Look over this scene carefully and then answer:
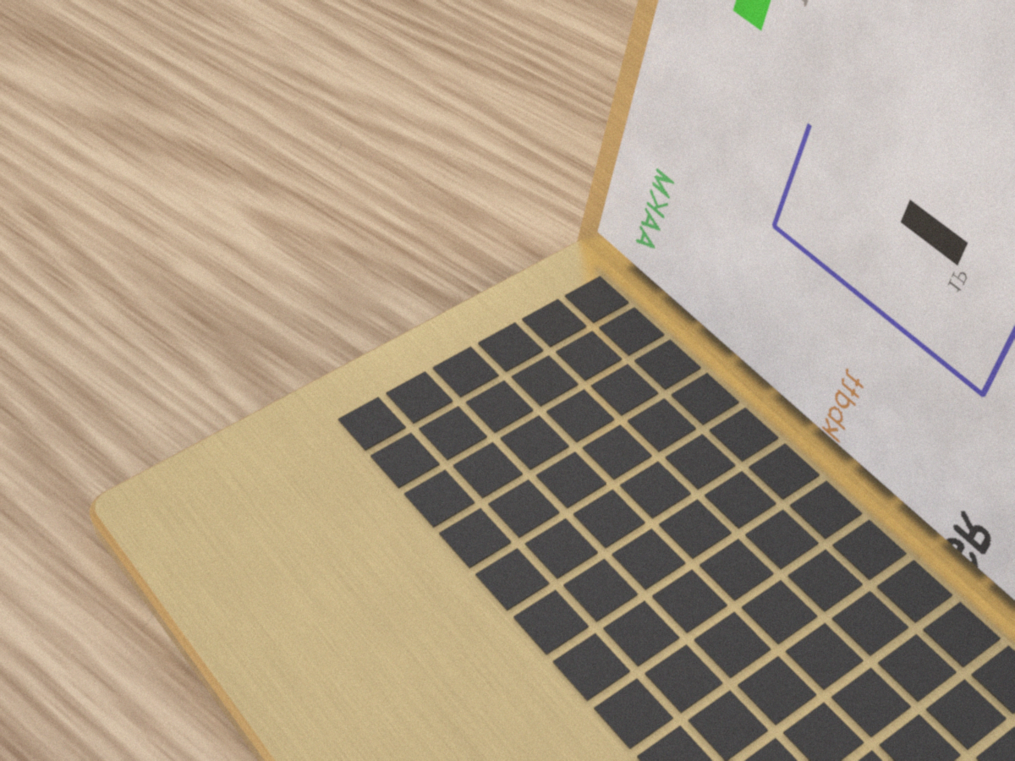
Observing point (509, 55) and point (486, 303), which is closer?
point (486, 303)

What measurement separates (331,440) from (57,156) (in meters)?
0.19

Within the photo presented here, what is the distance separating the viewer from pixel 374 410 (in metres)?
0.53

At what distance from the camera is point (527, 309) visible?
0.56 m

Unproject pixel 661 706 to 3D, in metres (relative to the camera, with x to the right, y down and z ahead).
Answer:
(0.044, 0.093, 0.459)

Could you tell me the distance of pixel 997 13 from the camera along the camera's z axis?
1.371 ft

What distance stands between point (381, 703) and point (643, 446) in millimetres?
124

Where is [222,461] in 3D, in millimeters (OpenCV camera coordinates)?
(-92, 26, 517)

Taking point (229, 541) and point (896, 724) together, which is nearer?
point (896, 724)

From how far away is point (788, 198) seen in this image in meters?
0.50

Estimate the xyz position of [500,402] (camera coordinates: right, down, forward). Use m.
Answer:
(-0.002, 0.007, 0.533)

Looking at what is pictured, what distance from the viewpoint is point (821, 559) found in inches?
19.43

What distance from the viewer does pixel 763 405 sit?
535 mm

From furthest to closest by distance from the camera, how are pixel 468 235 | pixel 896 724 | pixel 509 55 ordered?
pixel 509 55 → pixel 468 235 → pixel 896 724

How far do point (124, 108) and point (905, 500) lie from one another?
349 millimetres

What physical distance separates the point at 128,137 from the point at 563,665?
298mm

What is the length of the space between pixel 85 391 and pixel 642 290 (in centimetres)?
19.6

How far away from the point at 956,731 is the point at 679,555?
96 mm

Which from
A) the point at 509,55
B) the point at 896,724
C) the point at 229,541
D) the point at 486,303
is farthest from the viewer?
the point at 509,55

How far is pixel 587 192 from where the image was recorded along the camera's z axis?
62.1 cm

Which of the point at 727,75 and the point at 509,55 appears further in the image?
the point at 509,55

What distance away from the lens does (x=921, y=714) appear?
0.46 metres

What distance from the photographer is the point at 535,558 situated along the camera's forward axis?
0.49 meters
